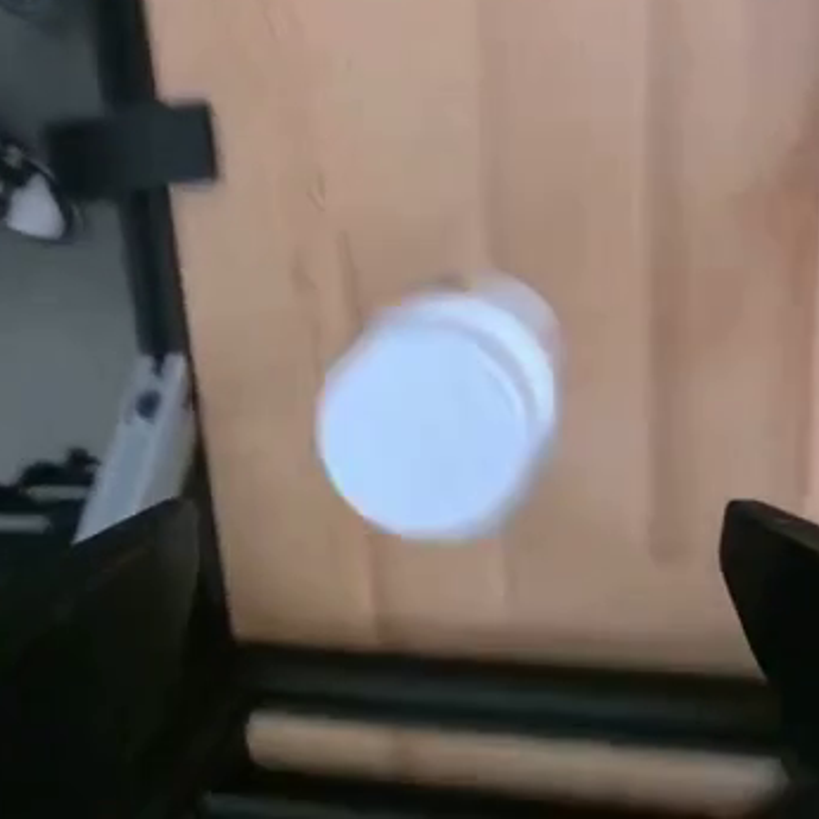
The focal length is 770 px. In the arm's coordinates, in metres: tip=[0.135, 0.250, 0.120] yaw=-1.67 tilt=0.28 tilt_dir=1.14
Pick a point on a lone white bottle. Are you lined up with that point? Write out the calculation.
Lone white bottle: at (437, 411)
Spot straight below the gripper: (506, 439)
Error right in the picture ≈ -0.014 m
Error up in the picture ≈ 0.005 m
Picture right, in the arm's axes = (cos(yaw), sin(yaw)) = (cos(-1.67), sin(-1.67)) = (-0.099, -0.995)
Picture up, in the arm's axes = (-sin(yaw), cos(yaw)) = (0.995, -0.099)
Move = error right × picture right + error up × picture up = -0.014 × (-0.099, -0.995) + 0.005 × (0.995, -0.099) = (0.006, 0.013) m
New position = tip + move = (0.135, 0.250) + (0.006, 0.013) = (0.141, 0.263) m
Length of the move = √(0.006² + 0.013²) = 0.014 m
Lined up (within 0.02 m)? 0.014 < 0.02, so yes
